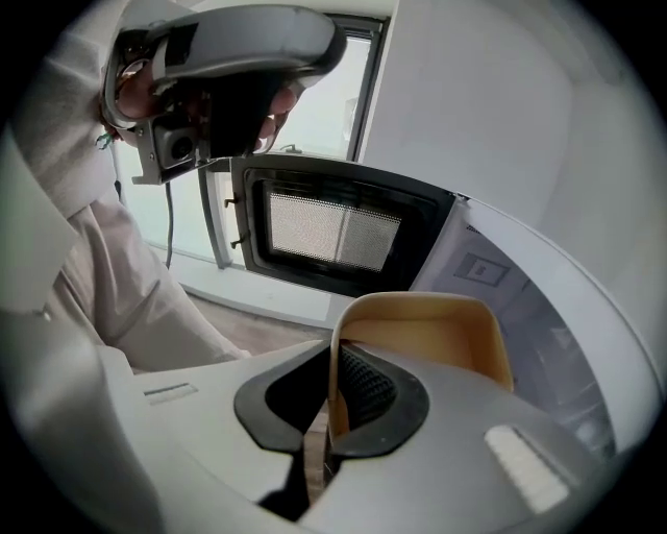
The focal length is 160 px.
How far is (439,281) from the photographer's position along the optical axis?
26.8 centimetres

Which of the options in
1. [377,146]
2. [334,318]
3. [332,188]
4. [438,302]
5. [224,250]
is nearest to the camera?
[438,302]

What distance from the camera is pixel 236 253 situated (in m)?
1.093

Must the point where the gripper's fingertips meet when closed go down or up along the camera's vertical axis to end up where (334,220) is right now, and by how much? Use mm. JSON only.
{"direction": "up", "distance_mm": 127}

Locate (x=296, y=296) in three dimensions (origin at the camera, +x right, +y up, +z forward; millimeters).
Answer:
(-249, -199, 1000)

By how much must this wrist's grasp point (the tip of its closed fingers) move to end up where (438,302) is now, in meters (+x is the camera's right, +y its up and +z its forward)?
(0.099, 0.020, 0.017)

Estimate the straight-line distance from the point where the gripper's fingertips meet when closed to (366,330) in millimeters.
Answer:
40

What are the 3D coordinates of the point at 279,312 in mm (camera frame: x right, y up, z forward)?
(-340, -286, 928)

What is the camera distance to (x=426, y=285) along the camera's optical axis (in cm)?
26.0

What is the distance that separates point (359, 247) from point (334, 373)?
0.208 m

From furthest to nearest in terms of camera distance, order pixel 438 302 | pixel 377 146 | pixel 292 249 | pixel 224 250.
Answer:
pixel 224 250
pixel 377 146
pixel 292 249
pixel 438 302

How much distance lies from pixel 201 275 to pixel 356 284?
1.304 m

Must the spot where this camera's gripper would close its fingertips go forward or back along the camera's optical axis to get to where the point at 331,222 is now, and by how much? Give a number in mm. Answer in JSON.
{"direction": "forward", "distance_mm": 145}

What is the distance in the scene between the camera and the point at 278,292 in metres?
1.008

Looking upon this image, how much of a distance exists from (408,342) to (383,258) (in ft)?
0.544

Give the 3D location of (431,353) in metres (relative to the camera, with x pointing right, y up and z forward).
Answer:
(0.096, -0.085, 0.129)

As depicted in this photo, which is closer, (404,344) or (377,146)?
(404,344)

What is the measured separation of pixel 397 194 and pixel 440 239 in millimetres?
98

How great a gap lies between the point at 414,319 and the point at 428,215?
0.158 metres

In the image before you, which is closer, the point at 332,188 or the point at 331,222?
the point at 332,188

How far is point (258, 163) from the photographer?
0.194 m

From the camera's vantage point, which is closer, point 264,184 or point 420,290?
point 264,184

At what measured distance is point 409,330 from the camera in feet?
0.435

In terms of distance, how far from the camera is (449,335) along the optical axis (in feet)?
0.443

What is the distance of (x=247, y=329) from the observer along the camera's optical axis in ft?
2.943

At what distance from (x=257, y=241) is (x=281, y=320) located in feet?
2.663

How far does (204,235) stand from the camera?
40.20 inches
